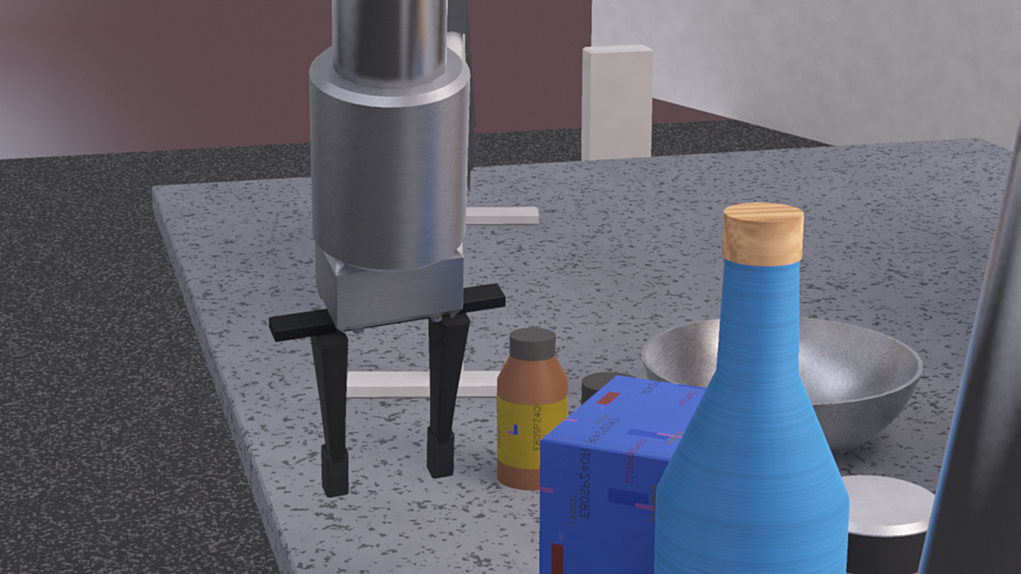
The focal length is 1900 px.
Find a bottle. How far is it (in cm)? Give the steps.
Location: (528, 405)
Edge pixels: (532, 328), (532, 489)
Size in the image = 489 - 328 = 161 px
Real size ≈ 10.5 cm
Distance from the camera = focal length · real size / size in the image = 1900 · 10.5 / 161 = 123.9 cm
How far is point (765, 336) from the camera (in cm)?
71.5
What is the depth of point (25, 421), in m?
3.334
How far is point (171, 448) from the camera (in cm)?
321.0
